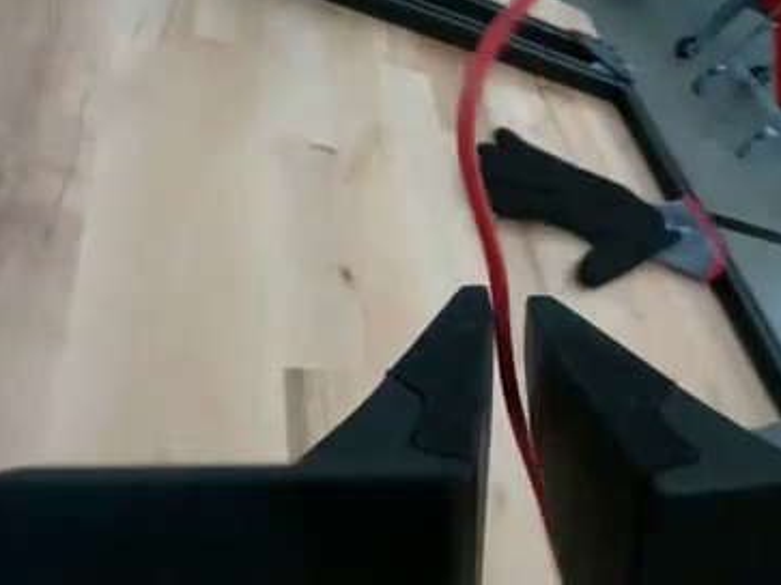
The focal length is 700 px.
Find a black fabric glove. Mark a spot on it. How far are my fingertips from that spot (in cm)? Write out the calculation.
Where the fingertips would meet: at (512, 319), depth: about 10.9 cm
Black fabric glove: at (543, 190), depth: about 49.3 cm
Ahead = object depth - fingertip depth = 49.3 - 10.9 = 38.4 cm
Right of the fingertips: about 5.9 cm
Down from the fingertips: about -2.6 cm
Total distance = sqrt(ahead^2 + right^2 + down^2) = sqrt(38.4^2 + 5.9^2 + (-2.6)^2) = 38.9 cm
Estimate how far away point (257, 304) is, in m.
0.33
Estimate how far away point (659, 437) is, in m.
0.06
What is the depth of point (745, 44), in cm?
324.8
